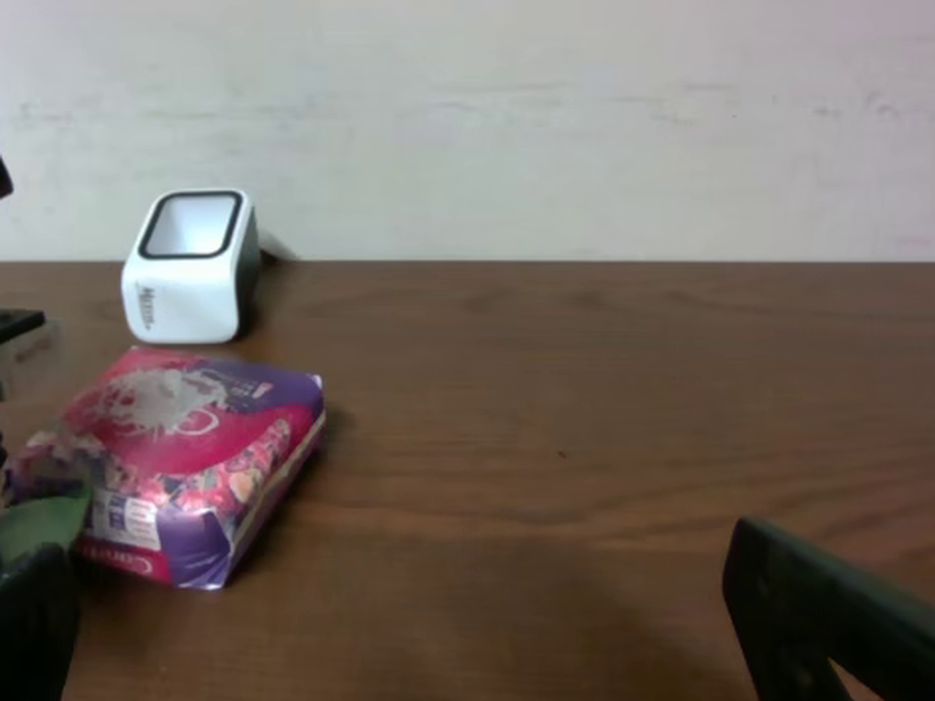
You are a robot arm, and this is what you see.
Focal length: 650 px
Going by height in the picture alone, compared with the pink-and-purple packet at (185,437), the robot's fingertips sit lower.
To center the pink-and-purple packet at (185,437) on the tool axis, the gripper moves 3.7 inches to the left and 3.5 inches down.
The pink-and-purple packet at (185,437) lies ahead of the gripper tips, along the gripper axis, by 7.3 inches.
